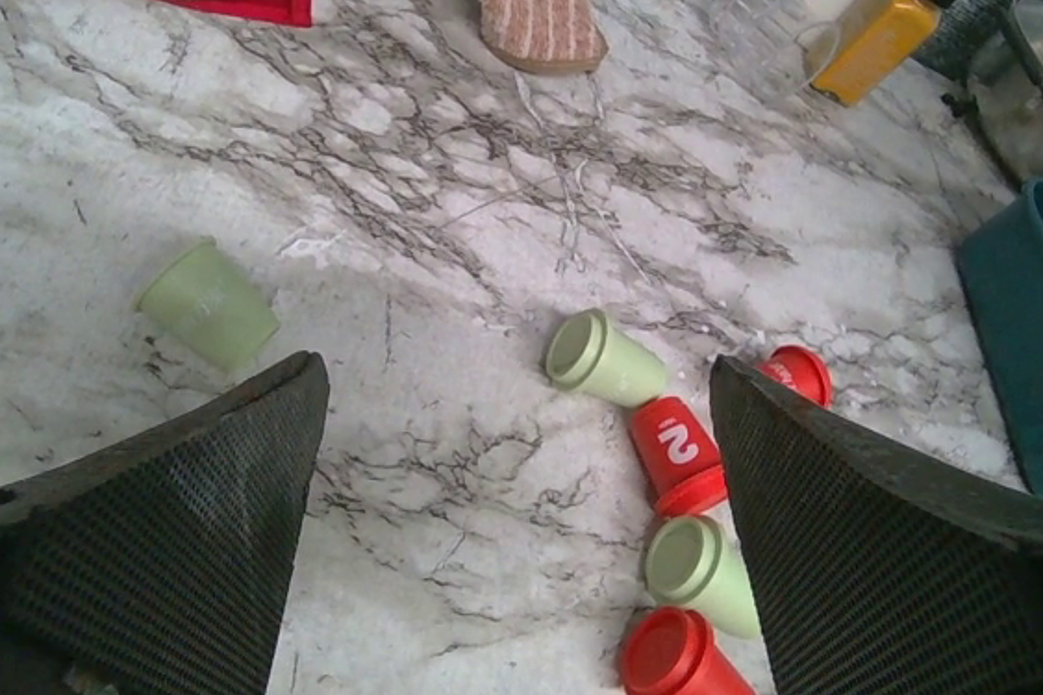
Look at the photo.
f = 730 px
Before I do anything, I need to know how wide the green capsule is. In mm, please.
38 mm

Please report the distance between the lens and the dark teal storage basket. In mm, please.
425 mm

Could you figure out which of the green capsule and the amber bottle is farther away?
the amber bottle

